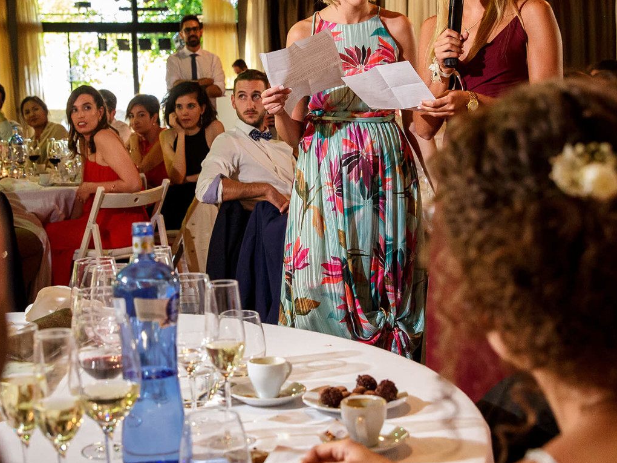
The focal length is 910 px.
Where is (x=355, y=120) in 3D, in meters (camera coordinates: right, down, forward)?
(0.15, -0.36, 2.97)

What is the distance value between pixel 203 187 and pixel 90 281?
2729 millimetres

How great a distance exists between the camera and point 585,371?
2.80 ft

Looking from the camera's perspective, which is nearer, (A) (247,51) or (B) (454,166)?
(B) (454,166)

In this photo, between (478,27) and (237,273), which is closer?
(478,27)

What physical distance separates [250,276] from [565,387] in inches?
129

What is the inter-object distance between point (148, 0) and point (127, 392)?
12.2m

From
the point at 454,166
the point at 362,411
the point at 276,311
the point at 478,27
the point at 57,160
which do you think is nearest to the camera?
the point at 454,166

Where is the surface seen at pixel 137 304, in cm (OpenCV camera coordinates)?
(-23, 10, 124)

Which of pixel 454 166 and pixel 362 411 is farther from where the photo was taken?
pixel 362 411

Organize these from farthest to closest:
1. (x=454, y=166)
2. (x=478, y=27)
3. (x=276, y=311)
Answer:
1. (x=276, y=311)
2. (x=478, y=27)
3. (x=454, y=166)

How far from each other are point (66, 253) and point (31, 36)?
7742 mm

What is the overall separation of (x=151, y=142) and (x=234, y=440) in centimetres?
576

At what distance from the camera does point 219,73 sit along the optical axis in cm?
976

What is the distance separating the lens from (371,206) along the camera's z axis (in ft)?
9.77

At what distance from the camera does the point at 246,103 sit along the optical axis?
493 cm

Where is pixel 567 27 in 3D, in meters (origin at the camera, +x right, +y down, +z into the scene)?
(2.58, -2.03, 9.06)

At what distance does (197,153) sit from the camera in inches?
231

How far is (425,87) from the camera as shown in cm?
262

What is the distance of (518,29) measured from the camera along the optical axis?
9.27 feet

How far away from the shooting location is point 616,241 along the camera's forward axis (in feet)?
2.63

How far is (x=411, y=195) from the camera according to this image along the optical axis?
303cm

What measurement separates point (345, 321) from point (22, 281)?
6.11ft
